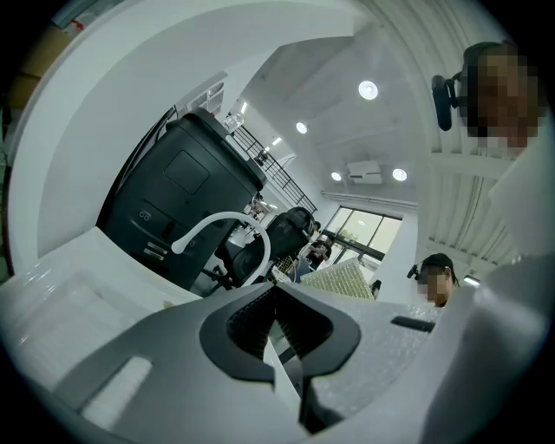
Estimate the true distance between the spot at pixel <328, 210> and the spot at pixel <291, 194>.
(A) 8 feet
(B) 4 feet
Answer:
A
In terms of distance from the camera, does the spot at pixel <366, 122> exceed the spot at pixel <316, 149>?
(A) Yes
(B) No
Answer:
B
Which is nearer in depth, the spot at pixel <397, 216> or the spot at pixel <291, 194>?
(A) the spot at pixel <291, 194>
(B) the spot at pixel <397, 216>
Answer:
B
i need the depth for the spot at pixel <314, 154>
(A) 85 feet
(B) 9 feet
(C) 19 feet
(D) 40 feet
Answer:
C
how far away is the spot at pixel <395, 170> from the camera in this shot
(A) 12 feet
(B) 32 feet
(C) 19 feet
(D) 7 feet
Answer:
A
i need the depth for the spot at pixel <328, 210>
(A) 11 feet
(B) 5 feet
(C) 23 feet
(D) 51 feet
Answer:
C
